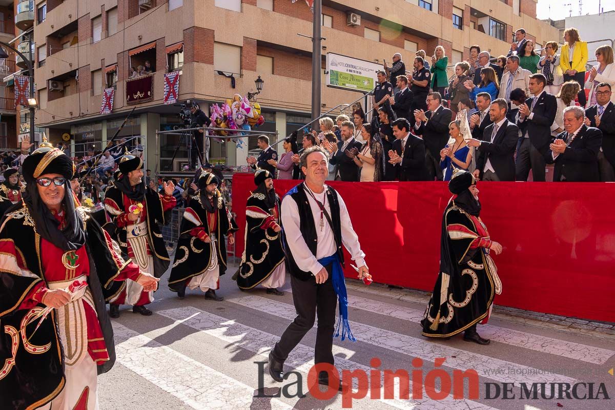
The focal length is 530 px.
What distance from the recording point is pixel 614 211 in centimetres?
604

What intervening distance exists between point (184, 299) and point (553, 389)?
17.7ft

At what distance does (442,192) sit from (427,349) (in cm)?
280

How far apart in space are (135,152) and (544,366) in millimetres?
16044

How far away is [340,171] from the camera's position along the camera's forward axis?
10.0 m

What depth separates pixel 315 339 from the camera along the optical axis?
5863mm

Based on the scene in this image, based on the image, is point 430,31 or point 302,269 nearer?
point 302,269

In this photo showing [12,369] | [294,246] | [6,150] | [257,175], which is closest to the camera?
[12,369]

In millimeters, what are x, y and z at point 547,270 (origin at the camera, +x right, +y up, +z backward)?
(2972, -817, -6547)

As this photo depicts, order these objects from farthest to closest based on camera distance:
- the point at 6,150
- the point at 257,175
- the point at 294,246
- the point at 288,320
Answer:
the point at 6,150 > the point at 257,175 > the point at 288,320 > the point at 294,246

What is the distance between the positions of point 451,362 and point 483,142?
358 cm

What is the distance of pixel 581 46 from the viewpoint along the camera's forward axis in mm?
10375

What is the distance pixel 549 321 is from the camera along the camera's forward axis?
21.7 ft

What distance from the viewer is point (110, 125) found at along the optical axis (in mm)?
29812

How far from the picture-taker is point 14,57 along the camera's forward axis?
48.5m

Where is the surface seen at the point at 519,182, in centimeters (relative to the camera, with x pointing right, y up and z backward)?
(275, 30, -684)

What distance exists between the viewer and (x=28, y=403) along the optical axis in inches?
125

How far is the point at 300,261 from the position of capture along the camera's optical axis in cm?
445

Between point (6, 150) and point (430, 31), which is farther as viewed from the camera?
point (6, 150)

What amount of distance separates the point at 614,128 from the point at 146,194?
259 inches

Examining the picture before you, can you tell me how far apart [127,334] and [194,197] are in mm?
2595

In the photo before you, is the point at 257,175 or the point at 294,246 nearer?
the point at 294,246

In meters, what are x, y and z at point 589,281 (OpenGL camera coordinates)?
(3.31, -0.90, -6.20)
